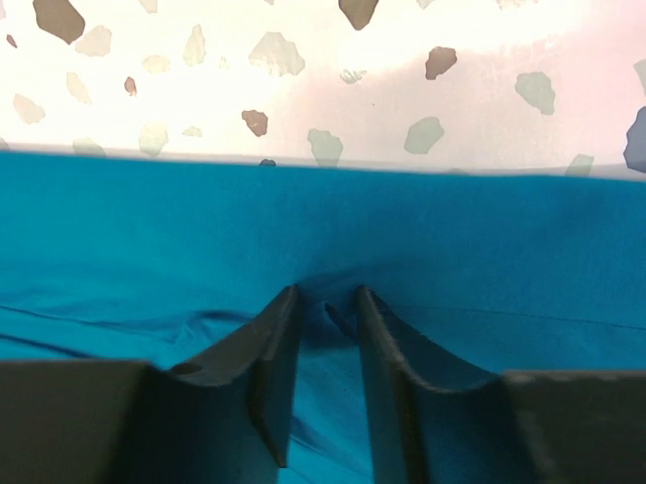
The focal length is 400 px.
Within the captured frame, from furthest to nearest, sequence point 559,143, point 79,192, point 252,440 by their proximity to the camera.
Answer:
1. point 79,192
2. point 559,143
3. point 252,440

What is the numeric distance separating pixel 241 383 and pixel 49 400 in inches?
1.27

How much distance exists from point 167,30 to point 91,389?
0.146m

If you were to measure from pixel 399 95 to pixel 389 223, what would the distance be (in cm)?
4.4

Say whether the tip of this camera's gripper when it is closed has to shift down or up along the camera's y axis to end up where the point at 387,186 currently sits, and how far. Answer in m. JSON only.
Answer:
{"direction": "up", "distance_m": 0.040}

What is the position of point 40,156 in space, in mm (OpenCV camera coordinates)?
(-125, -39, 169)

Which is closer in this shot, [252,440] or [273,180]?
[252,440]

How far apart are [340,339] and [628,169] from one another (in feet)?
0.384

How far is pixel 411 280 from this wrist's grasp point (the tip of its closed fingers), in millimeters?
32

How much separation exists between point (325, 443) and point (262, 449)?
130 millimetres

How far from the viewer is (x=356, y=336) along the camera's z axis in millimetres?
158

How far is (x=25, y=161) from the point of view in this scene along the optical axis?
171 mm

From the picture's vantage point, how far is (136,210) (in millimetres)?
166

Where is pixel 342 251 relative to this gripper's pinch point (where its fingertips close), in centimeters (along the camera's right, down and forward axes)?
(0.6, -1.7, 0.2)

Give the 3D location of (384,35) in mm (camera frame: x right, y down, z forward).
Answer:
(17, -68, 127)

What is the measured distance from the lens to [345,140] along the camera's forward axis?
0.465 feet

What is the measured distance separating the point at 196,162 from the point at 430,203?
0.091m

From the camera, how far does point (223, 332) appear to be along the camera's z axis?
0.581 ft

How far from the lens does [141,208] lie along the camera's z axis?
6.53 inches

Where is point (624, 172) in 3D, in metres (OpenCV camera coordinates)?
(0.095, -0.024, 0.127)

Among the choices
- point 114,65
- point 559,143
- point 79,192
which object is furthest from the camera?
point 79,192

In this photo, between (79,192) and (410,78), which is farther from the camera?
(79,192)

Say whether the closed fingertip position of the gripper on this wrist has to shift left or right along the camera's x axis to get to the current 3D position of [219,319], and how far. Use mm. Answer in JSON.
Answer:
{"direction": "left", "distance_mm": 48}

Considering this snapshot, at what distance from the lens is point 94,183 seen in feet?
0.547

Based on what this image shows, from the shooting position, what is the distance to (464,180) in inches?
5.37

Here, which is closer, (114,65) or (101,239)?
(114,65)

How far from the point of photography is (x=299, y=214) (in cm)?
15.1
